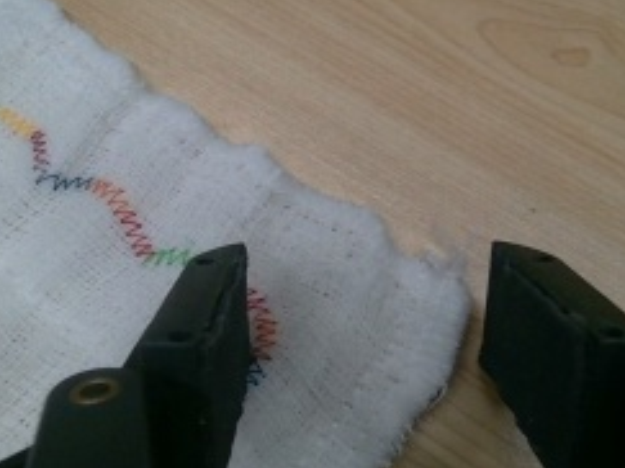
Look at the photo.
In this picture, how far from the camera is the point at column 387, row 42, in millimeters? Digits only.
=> 141
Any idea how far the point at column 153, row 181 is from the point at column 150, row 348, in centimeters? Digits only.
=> 5.2
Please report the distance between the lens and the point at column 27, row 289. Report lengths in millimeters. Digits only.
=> 100
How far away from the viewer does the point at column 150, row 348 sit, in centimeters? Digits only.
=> 6.8
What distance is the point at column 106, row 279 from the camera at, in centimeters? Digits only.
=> 10.0
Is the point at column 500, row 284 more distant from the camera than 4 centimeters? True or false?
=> true
